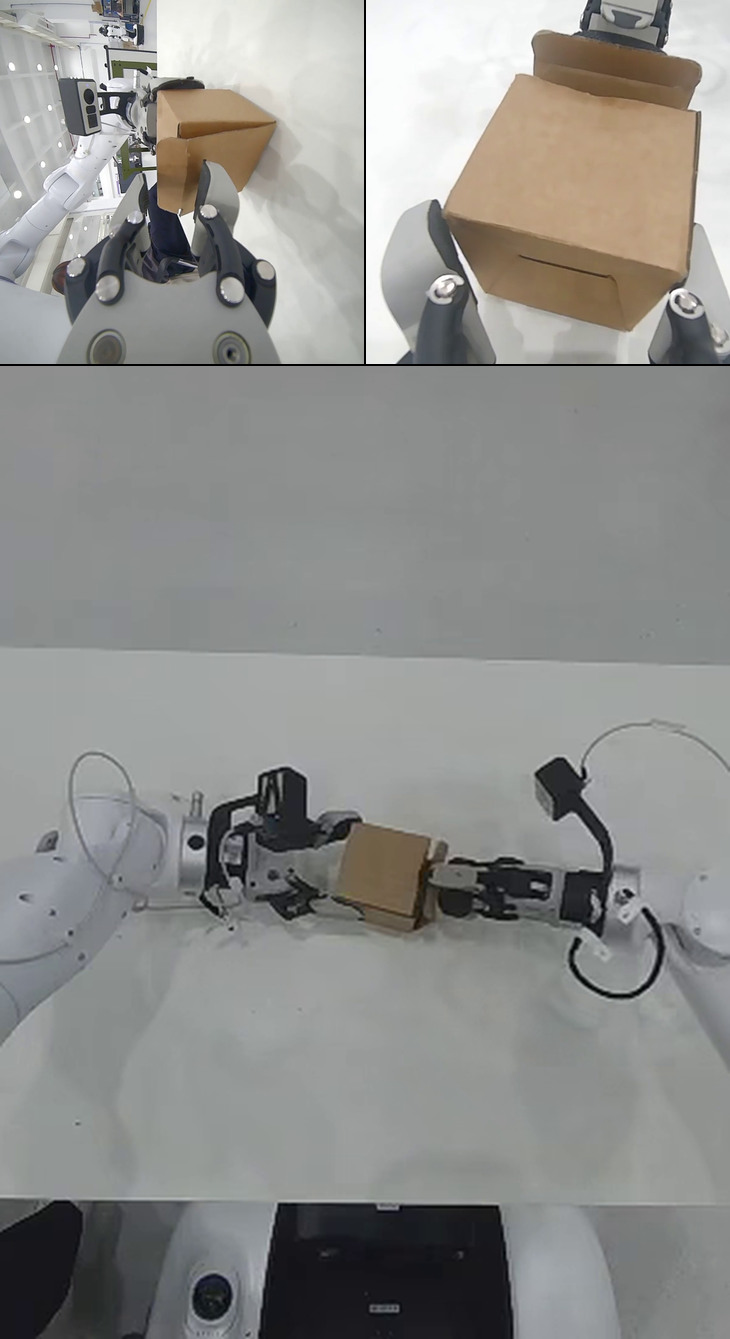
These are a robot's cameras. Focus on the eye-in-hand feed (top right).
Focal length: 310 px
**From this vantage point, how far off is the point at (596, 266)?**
9.4 cm

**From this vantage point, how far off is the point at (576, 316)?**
14.6 cm

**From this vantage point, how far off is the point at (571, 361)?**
14.0 cm

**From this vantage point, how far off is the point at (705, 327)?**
7.5 cm

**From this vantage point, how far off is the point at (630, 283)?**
9.7 cm

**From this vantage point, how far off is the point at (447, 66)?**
31.0 cm

